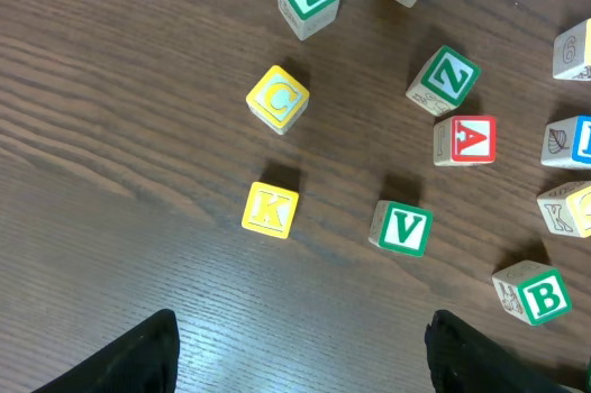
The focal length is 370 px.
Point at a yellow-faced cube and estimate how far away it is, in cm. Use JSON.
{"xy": [271, 206], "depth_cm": 22.7}
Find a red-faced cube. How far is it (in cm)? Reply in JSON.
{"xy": [466, 134], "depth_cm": 23.0}
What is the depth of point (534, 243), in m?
0.263
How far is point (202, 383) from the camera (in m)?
0.259
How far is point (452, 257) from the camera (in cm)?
26.2
